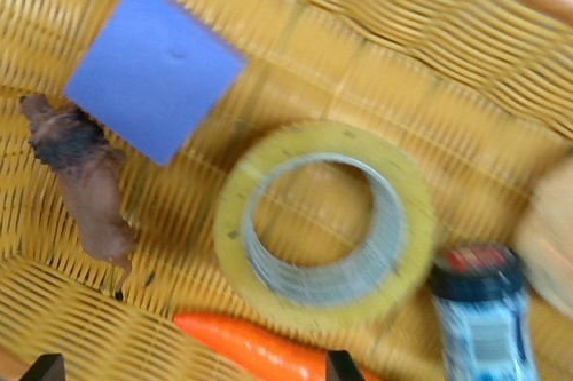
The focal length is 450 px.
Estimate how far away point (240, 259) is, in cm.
23.4
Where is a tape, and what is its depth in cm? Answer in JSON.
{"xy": [352, 290], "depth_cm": 24.2}
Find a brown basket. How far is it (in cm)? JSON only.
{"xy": [458, 63], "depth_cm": 23.1}
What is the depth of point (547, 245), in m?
0.232
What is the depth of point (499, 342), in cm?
23.6
